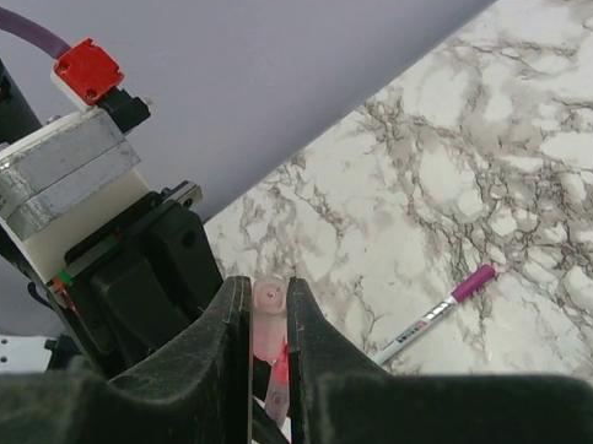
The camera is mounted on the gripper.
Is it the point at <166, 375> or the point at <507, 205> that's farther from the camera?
point at <507, 205>
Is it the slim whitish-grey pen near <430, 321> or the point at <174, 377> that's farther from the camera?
slim whitish-grey pen near <430, 321>
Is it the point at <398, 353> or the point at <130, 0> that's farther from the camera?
point at <130, 0>
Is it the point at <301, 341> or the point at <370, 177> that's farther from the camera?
point at <370, 177>
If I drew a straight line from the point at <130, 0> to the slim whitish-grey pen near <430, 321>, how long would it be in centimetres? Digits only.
47.2
